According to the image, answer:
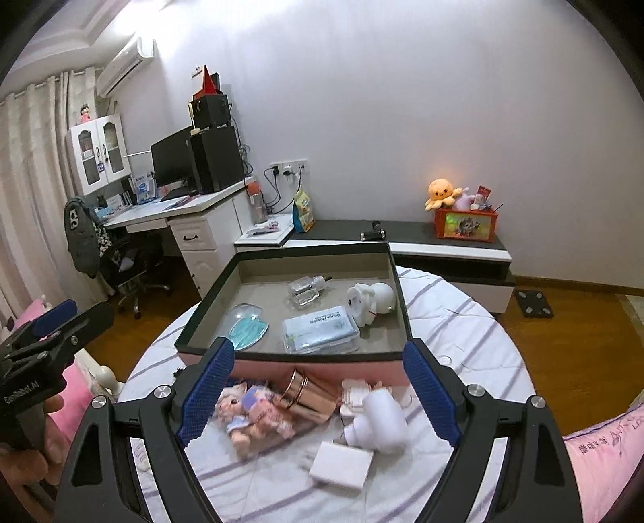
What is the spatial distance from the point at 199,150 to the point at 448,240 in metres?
1.400

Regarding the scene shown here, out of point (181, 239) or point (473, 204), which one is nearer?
point (473, 204)

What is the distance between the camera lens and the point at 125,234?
1449mm

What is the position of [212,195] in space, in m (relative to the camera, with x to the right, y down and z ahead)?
(-0.563, -0.433, 1.203)

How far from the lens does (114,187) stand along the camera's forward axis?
1739 millimetres

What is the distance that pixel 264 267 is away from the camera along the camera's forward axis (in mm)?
454

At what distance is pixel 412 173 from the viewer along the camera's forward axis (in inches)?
47.76

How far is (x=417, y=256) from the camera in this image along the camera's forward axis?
3.537 ft

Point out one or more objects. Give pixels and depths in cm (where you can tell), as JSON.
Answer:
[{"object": "small doll", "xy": [252, 414], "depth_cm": 20.2}, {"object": "flat white box", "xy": [341, 463], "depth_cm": 16.9}, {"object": "copper-coloured cup", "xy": [305, 392], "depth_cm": 21.5}, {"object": "dark-rimmed box", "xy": [393, 279]}, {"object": "white bottle", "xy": [380, 422], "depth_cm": 17.7}, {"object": "clear glass bottle", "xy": [305, 288]}]

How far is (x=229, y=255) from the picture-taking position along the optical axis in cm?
133.7

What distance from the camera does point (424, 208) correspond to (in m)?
1.300

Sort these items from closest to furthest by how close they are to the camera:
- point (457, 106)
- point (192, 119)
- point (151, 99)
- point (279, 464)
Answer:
point (279, 464), point (457, 106), point (192, 119), point (151, 99)

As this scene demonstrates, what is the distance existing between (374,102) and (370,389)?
4.409 ft

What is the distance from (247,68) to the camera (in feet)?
3.538

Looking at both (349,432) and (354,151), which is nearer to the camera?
(349,432)

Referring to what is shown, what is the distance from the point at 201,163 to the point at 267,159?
1.391ft

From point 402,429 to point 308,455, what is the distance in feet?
0.310

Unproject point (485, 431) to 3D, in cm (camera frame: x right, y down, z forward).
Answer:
(4.9, 4.5, 4.9)
